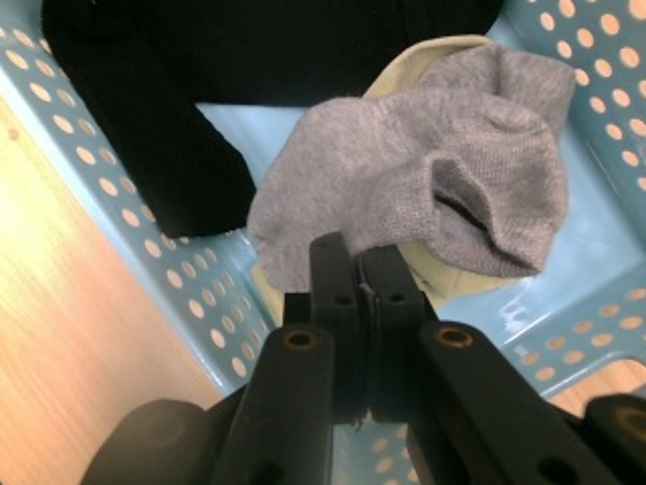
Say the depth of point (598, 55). 19.0 cm
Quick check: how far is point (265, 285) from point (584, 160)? 18.0 cm
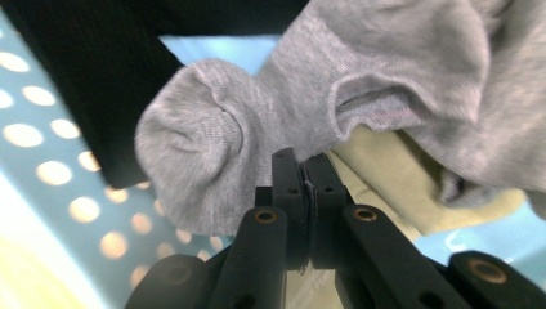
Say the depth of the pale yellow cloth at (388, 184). 12.9 cm
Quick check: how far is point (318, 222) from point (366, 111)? 4.2 cm
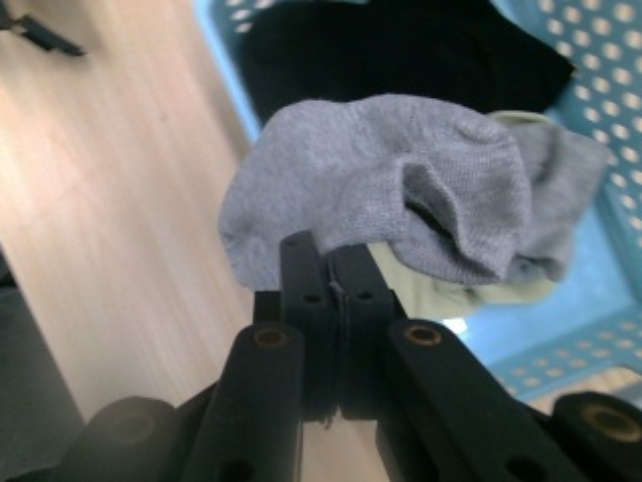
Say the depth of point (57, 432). 39.8 cm
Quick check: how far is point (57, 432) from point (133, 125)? 31.1 cm
